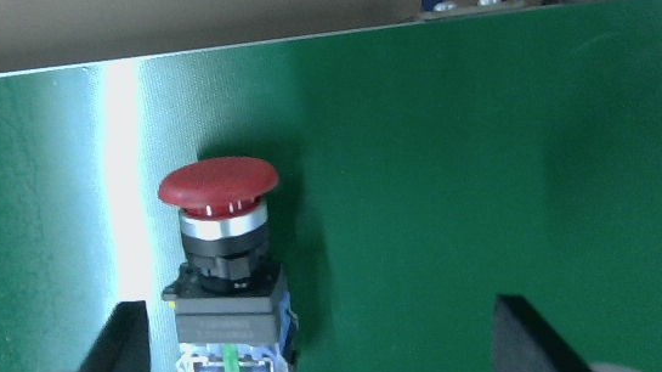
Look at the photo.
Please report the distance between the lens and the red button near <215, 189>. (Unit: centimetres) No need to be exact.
About 18 centimetres.
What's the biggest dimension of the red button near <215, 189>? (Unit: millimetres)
About 37 millimetres.
